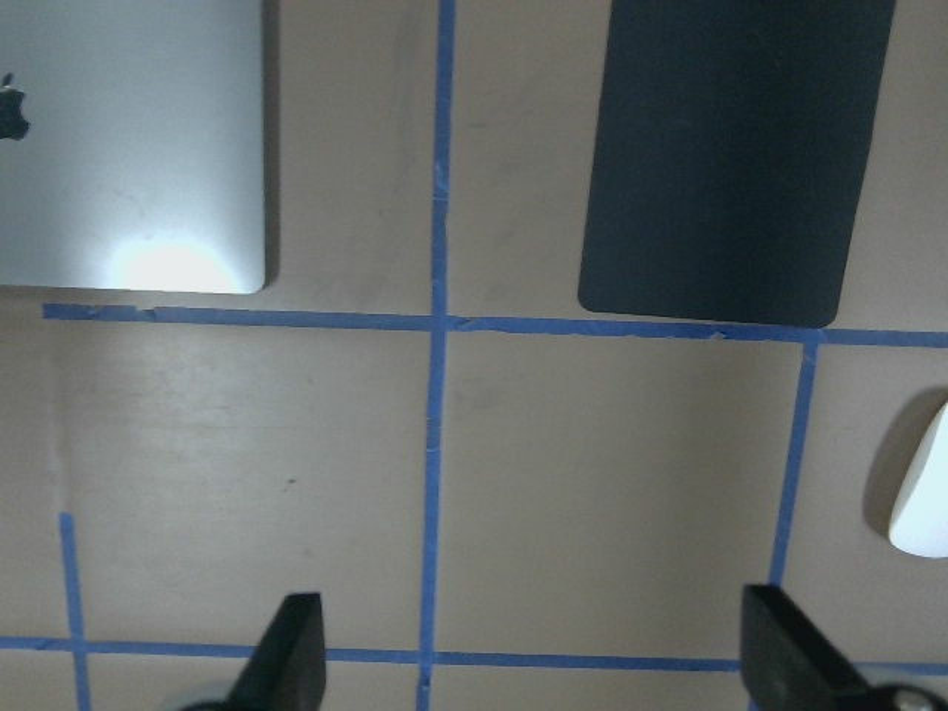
Question: What is the forward (approach-axis) distance from the jaw tips to the white mouse located at <920, 514>, in mm?
Answer: 286 mm

Question: What side-to-side motion aligns the claw with the white mouse located at <920, 514>, in mm?
Answer: right: 280 mm

